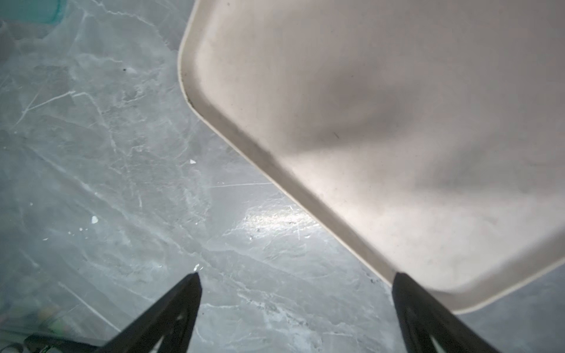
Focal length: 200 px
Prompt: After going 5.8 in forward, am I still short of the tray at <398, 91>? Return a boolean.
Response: false

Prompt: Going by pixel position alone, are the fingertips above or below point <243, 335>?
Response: above

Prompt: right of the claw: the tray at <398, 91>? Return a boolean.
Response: true

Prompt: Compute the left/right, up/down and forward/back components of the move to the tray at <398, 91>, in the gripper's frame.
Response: right 2.6 in, up 2.8 in and forward 2.8 in

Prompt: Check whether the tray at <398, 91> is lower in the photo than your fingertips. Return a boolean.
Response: false

